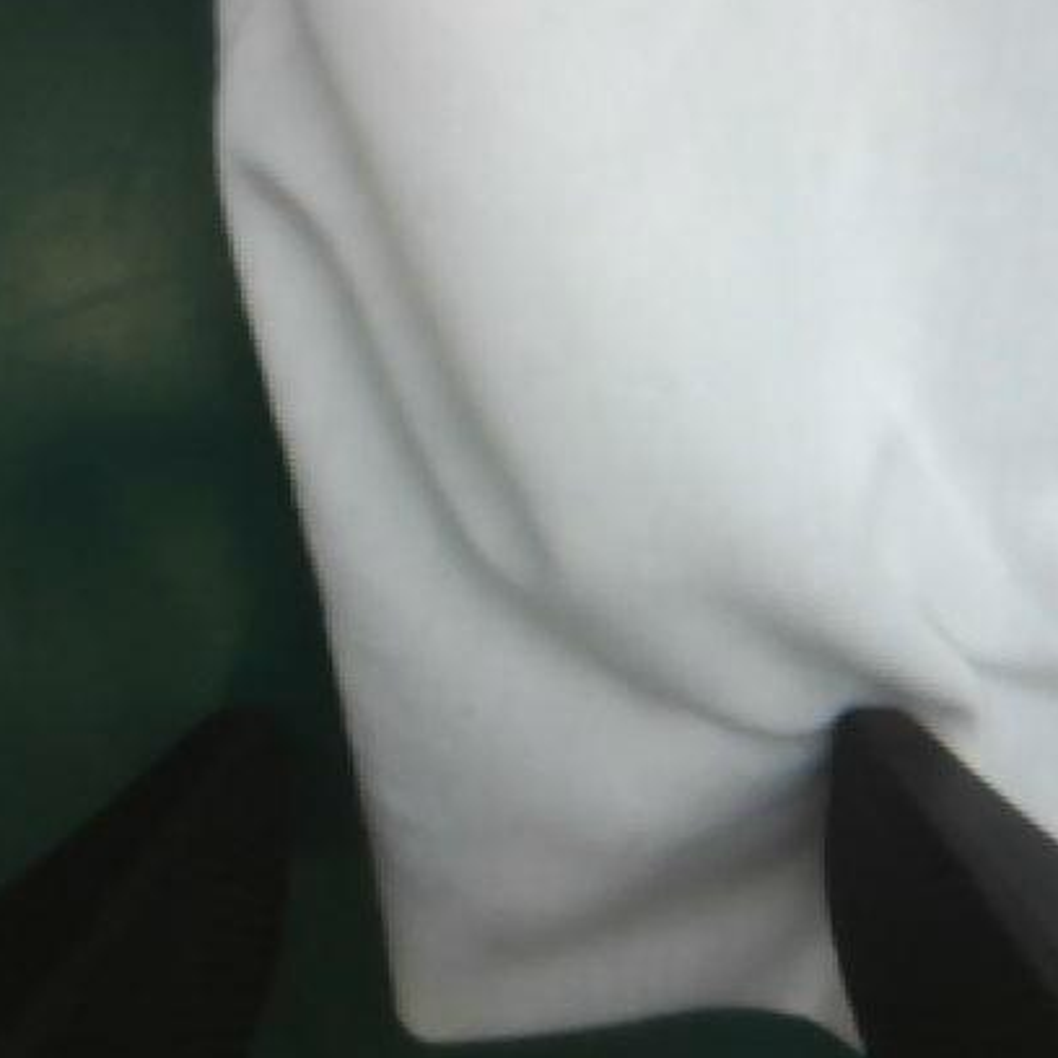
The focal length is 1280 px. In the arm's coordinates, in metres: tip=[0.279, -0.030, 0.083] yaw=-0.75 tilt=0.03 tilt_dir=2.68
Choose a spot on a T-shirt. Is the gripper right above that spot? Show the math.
T-shirt: pixel (825, 291)
Spot straight below the gripper: (571, 799)
Gap right in the image ≈ 0.022 m
Gap up in the image ≈ 0.047 m
Image right, in the arm's axes = (cos(yaw), sin(yaw)) = (cos(-0.75), sin(-0.75)) = (0.732, -0.682)
Image up, in the arm's axes = (-sin(yaw), cos(yaw)) = (0.682, 0.732)
Move = gap right · image right + gap up · image up = 0.022 · (0.732, -0.682) + 0.047 · (0.682, 0.732) = (0.048, 0.019) m
New position = tip + move = (0.279, -0.030) + (0.048, 0.019) = (0.327, -0.011) m
Length of the move = √(0.048² + 0.019²) = 0.052 m
Lined up (within 0.02 m)? 0.052 ≥ 0.02, so no
